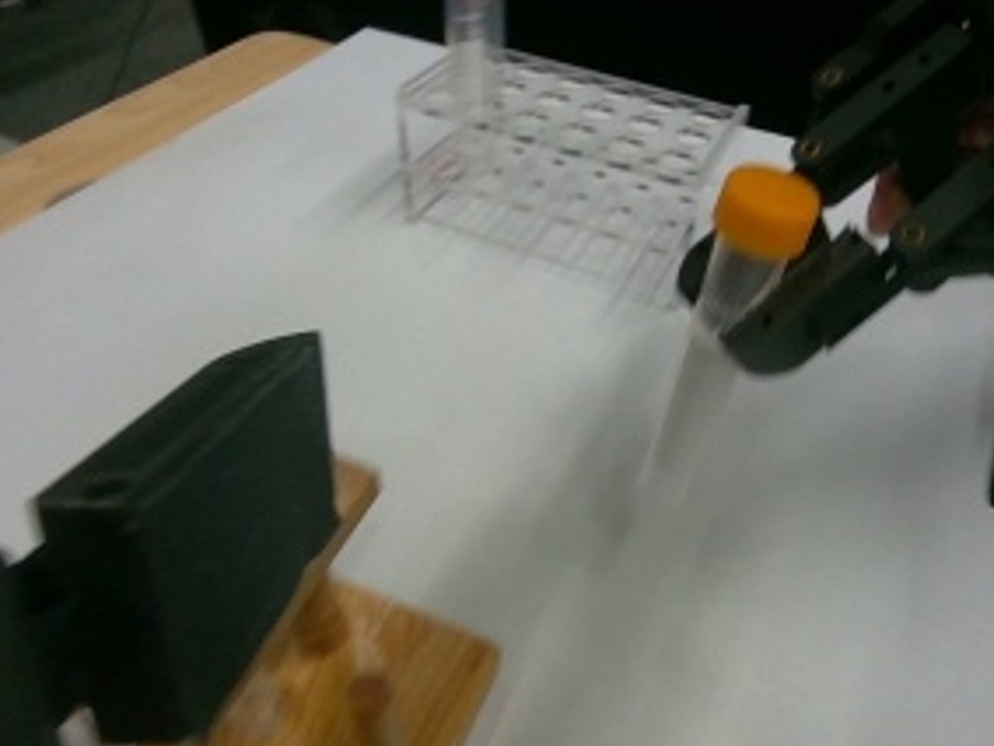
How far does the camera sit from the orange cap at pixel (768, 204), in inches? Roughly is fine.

6in

